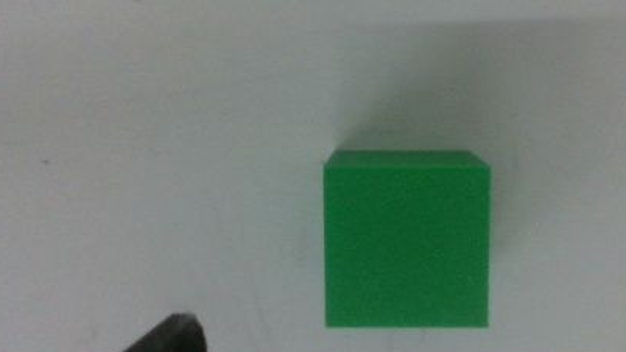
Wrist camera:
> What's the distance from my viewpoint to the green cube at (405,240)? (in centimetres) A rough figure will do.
About 20 centimetres.
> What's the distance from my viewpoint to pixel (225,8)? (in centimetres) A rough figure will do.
About 25 centimetres.
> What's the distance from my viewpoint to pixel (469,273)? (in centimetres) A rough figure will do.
About 20 centimetres.
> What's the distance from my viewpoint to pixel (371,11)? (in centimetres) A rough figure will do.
About 24 centimetres.
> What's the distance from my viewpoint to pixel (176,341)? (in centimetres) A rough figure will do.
About 11 centimetres.
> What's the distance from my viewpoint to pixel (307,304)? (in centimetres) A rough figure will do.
About 26 centimetres.
